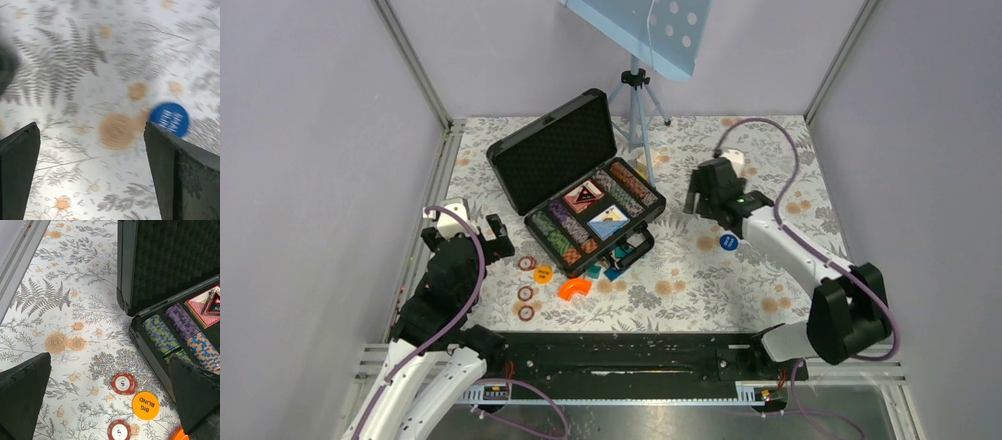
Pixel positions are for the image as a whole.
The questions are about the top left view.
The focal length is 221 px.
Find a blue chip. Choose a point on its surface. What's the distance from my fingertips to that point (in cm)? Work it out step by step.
Where the fingertips would meet: at (92, 127), depth ≈ 14.9 cm
Blue chip: at (168, 119), depth ≈ 26.1 cm
Ahead = object depth − fingertip depth = 26.1 − 14.9 = 11.2 cm
Right of the fingertips ≈ 9.0 cm
Down from the fingertips ≈ 0.5 cm
Total distance = √(ahead² + right² + down²) = √(11.2² + 9.0² + 0.5²) = 14.4 cm
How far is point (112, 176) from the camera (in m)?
0.277
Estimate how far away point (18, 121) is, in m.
0.282
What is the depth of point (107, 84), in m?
0.268
